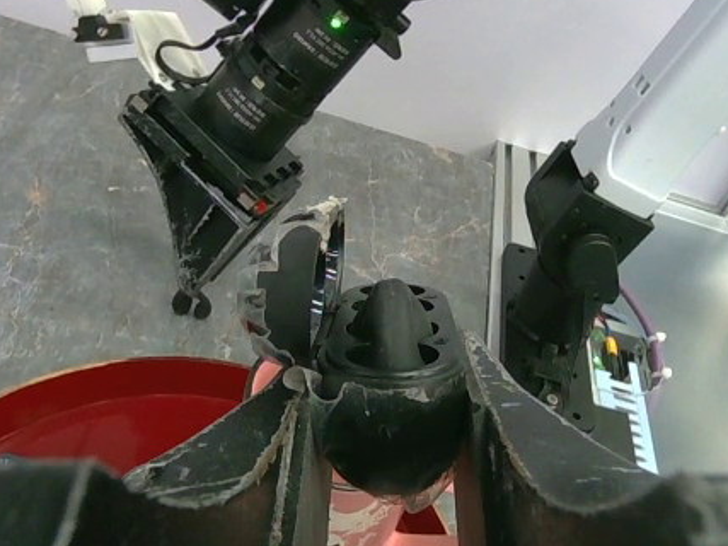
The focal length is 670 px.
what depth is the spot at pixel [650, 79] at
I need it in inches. About 15.6 inches from the camera.
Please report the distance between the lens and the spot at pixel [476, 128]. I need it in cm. About 77.5 centimetres.
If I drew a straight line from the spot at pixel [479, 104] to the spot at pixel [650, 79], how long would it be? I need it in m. Approximately 0.369 metres.
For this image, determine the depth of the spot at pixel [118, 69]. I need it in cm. 70.5 centimetres.
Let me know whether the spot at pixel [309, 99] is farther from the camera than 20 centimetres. yes
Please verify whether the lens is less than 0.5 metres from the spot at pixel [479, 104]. no
